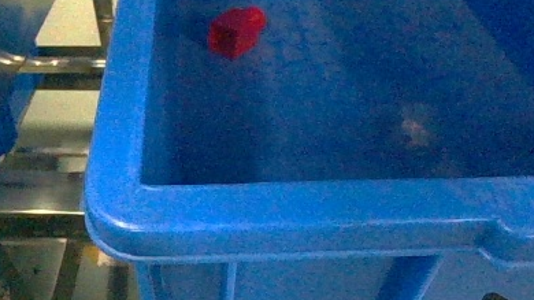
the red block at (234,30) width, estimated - 0.049 m
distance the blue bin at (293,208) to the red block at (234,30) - 0.390 m
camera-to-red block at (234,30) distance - 0.518 m
